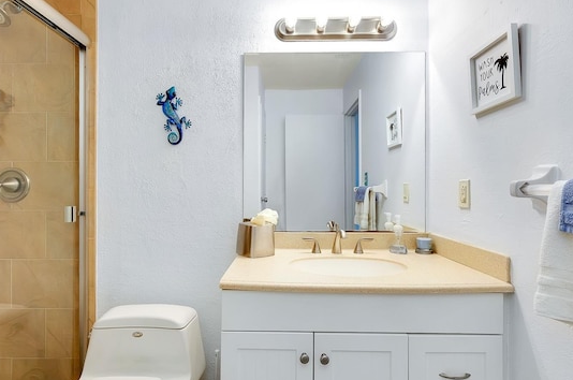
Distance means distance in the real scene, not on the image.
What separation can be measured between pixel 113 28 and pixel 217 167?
0.86 m

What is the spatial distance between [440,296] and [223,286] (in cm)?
67

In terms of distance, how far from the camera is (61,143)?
5.20ft

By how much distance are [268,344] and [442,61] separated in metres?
1.38

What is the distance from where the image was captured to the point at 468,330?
1051 mm

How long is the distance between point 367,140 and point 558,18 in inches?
34.8

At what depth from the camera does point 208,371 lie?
1.66 meters

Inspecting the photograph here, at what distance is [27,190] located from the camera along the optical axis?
1438 millimetres

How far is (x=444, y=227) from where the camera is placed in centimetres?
152

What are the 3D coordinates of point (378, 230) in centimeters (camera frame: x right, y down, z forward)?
(46, 20, 172)

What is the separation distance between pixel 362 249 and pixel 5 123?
1617 millimetres

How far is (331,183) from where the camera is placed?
67.7 inches

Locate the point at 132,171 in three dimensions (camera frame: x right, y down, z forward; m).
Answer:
(-0.77, -0.09, 1.69)

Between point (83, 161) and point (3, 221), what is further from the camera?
point (83, 161)

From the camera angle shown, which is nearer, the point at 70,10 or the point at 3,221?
the point at 3,221

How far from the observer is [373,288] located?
1.05 m

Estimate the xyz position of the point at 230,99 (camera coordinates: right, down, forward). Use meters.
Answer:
(-0.28, -0.45, 1.71)

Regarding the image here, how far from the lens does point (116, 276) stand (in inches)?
66.1

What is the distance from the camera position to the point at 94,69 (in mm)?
1677

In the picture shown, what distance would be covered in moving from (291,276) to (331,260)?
16.4 inches
